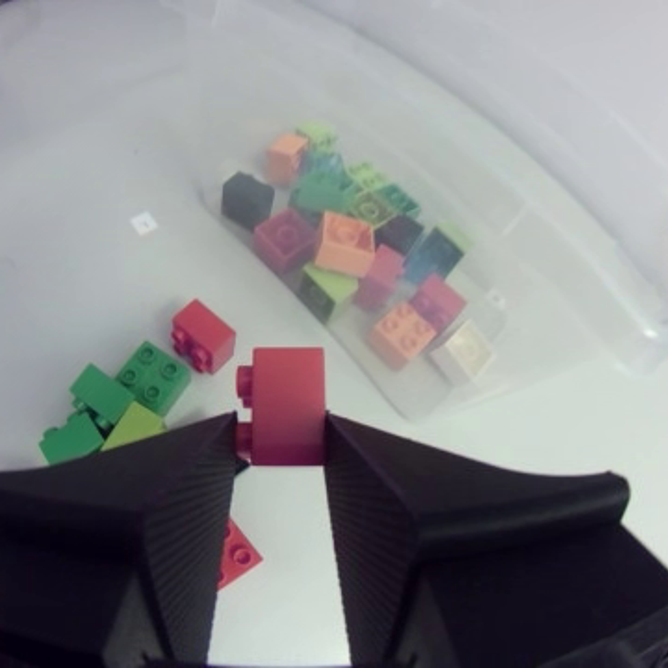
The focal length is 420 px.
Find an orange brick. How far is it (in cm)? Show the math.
Pixel: (403, 333)
Edges: (382, 318), (418, 354)
Size in pixels = √((418 − 382)² + (354 − 318)²) = 51 px
Physical size ≈ 2.5 cm
Distance = focal length × physical size / size in pixels = 420 × 2.5 / 51 = 20.6 cm
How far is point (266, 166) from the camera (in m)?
0.211
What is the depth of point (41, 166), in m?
0.308
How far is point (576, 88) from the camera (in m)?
0.188
